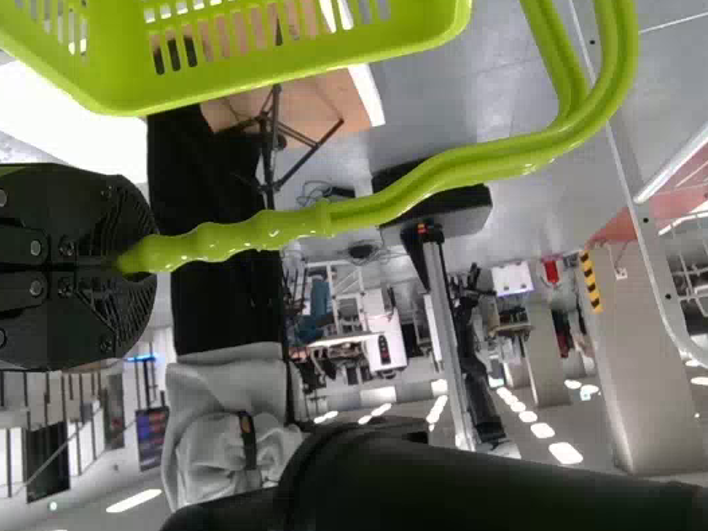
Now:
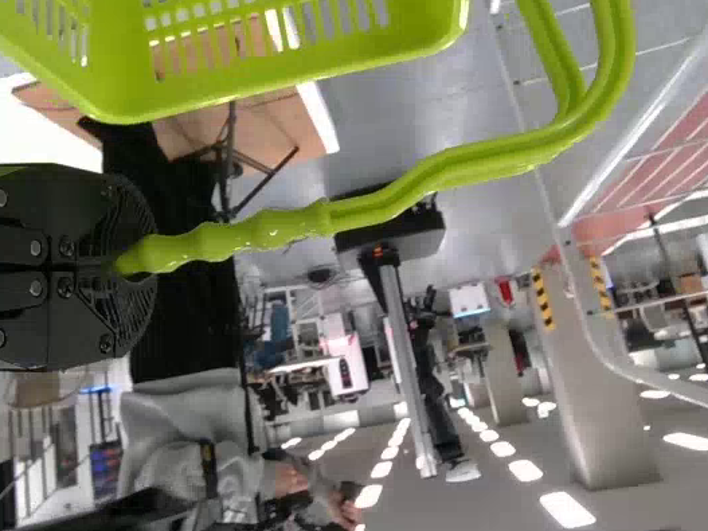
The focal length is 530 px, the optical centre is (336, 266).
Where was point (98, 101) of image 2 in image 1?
moved
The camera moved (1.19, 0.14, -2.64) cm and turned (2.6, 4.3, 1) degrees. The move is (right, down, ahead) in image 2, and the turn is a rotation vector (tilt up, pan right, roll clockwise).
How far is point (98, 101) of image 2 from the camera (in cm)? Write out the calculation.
Same point in image 1: it moved, so can't triangulate
Estimated depth ≈ 36.0 cm
